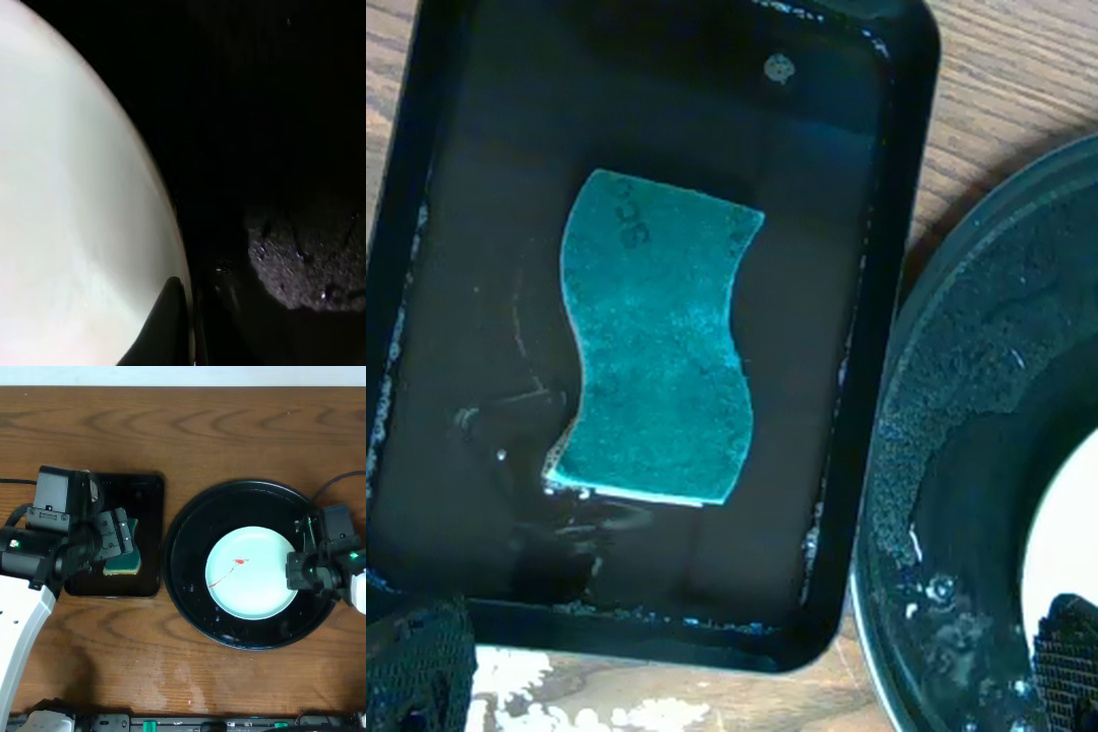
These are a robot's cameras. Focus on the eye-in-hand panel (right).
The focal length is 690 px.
**For the sponge at pixel (656,339), what's the left/right correction for the gripper? Round it.**
About 4 centimeters to the left.

**Tool tip moves 30 centimeters along its heading. Still short of the sponge at pixel (656,339) afterwards? Write 1 for yes and 0 for no.**
0

